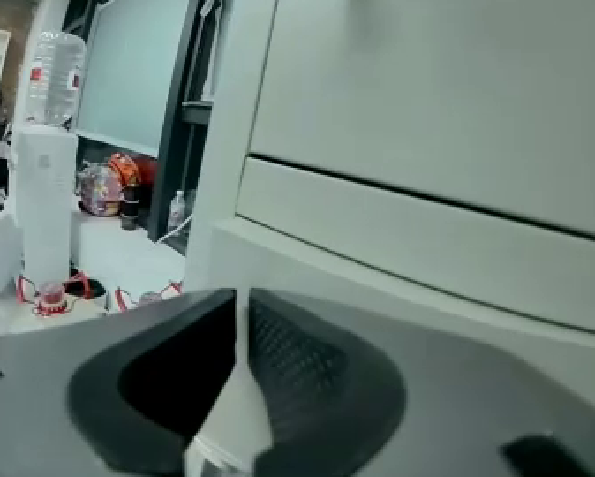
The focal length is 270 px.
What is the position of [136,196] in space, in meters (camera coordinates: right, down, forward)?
(-0.846, -0.184, 1.242)

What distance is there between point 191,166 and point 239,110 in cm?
119.1

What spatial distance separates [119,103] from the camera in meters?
1.345

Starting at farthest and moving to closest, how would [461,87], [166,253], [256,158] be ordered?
[166,253] → [256,158] → [461,87]

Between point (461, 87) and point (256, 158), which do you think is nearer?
point (461, 87)

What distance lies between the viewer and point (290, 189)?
4.53 inches

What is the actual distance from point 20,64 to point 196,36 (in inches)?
134.10

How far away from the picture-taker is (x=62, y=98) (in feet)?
2.692

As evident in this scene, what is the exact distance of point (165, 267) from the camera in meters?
1.057

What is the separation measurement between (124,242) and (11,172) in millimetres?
649

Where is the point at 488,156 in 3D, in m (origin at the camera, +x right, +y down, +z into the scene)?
(0.066, -0.023, 0.081)

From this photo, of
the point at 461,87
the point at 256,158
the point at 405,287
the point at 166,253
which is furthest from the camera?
the point at 166,253

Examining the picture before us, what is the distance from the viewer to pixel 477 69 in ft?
0.245

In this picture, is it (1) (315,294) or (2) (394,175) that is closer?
(2) (394,175)

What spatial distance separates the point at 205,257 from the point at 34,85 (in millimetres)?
1387

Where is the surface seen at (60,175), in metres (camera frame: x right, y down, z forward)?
(-1.077, -0.222, 0.906)

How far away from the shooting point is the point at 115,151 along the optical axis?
55.78 inches

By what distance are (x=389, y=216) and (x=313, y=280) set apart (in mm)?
39

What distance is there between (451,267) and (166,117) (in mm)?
1243

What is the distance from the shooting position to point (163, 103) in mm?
1145

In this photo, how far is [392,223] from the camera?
100mm

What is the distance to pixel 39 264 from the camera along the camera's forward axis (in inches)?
37.98

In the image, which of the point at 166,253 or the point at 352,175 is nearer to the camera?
the point at 352,175
